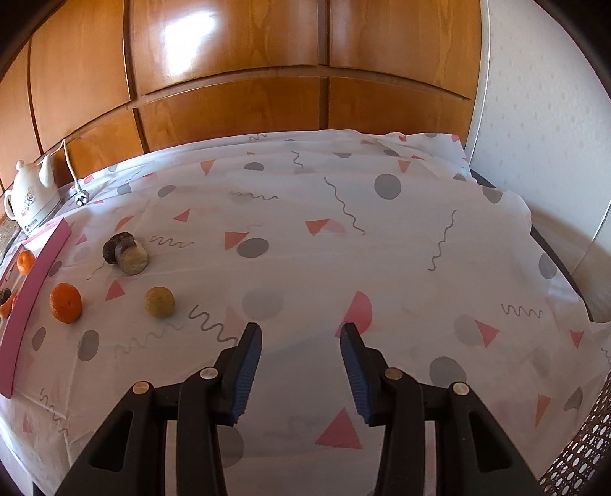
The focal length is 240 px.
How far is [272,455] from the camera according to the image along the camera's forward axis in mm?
96

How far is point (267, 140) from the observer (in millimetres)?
397

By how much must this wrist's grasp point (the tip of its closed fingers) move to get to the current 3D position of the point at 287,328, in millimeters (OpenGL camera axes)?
(-10, -6, -26)

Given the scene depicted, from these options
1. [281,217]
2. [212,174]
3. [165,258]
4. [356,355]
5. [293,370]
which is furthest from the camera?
[212,174]

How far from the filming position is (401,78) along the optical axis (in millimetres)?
331

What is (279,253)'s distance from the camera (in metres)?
0.209

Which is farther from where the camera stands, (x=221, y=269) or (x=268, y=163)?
(x=268, y=163)

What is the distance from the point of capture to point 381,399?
6.6 cm

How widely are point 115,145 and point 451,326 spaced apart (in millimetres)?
652

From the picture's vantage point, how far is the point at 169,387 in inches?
2.76

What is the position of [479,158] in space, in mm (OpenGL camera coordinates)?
(440, 264, -404)

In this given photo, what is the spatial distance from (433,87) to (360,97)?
0.594ft

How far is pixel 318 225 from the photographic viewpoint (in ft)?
0.777

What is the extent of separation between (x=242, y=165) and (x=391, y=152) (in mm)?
262

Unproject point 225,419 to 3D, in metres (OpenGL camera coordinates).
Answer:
(-0.024, -0.049, -0.061)

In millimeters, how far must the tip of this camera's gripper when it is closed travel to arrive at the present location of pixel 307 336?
24

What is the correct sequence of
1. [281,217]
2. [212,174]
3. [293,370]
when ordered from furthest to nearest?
[212,174], [281,217], [293,370]

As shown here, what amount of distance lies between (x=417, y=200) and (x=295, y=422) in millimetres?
237

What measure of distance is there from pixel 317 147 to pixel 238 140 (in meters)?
0.153

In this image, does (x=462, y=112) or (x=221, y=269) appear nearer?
(x=221, y=269)

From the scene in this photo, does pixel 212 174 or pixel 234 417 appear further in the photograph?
pixel 212 174

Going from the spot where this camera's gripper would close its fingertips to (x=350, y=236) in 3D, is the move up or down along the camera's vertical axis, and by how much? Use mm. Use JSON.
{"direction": "up", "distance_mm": 65}

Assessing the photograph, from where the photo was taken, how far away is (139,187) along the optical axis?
0.302 m

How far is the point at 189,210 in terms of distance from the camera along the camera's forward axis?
0.266 m

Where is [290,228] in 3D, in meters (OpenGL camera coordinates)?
(-0.009, 0.038, -0.235)

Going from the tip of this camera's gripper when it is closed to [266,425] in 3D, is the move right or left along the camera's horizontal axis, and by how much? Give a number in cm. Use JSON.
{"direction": "left", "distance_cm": 2.0}

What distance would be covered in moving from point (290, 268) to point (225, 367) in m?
0.122
